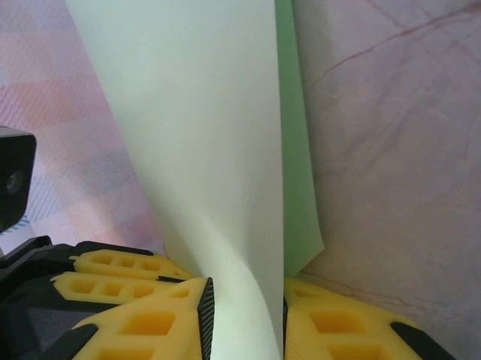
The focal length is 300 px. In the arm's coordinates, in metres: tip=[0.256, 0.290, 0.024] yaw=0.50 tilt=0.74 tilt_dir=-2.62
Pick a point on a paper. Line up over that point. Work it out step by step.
Paper: at (186, 69)
Where the gripper would land: (267, 269)
Gap right in the image ≈ -0.034 m
Gap up in the image ≈ 0.063 m
Image right, in the arm's axes = (cos(yaw), sin(yaw)) = (cos(0.50), sin(0.50)) = (0.878, 0.479)
Image up, in the arm's axes = (-sin(yaw), cos(yaw)) = (-0.479, 0.878)
Move = gap right × image right + gap up × image up = -0.034 × (0.878, 0.479) + 0.063 × (-0.479, 0.878) = (-0.060, 0.039) m
New position = tip + move = (0.256, 0.290) + (-0.060, 0.039) = (0.196, 0.329) m
Distance to move = √((-0.060)² + 0.039²) = 0.072 m
Already lined up (within 0.02 m)? 0.072 ≥ 0.02, so no
